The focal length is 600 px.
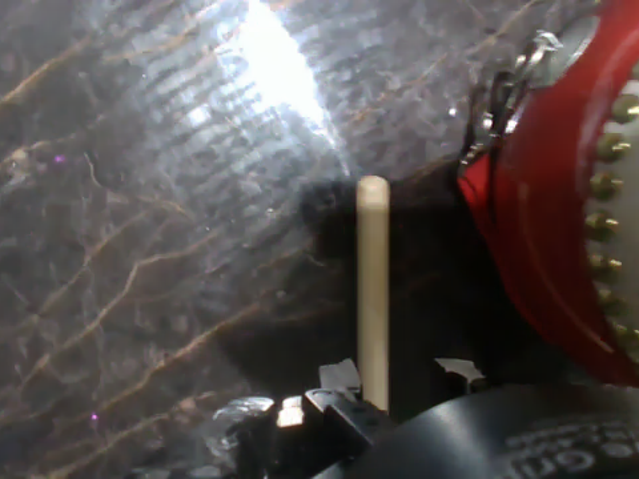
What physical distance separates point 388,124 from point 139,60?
10.9 centimetres

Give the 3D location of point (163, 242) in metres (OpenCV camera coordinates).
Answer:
(-0.070, 0.001, 0.265)

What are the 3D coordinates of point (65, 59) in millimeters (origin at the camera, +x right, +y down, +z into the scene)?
(-107, -76, 251)

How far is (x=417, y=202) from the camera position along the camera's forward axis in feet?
0.872

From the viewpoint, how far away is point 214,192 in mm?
262

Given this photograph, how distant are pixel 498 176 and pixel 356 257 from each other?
6.9 centimetres

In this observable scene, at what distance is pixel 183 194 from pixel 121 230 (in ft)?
0.105

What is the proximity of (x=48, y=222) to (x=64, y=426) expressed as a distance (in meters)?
0.096

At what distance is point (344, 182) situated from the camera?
10.36 inches

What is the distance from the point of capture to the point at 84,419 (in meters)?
0.277

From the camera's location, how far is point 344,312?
27.3 cm

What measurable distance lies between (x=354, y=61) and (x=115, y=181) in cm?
11.5

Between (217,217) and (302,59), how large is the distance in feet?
0.252

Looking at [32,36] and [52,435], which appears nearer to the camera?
[32,36]

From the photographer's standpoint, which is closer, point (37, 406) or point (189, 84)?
point (189, 84)

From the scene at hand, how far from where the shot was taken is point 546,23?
25.6 centimetres

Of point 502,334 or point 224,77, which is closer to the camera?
point 224,77

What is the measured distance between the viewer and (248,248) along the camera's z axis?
0.266 metres

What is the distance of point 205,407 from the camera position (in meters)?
0.278

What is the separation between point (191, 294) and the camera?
0.883 ft

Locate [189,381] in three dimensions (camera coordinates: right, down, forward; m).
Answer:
(-0.060, 0.065, 0.276)
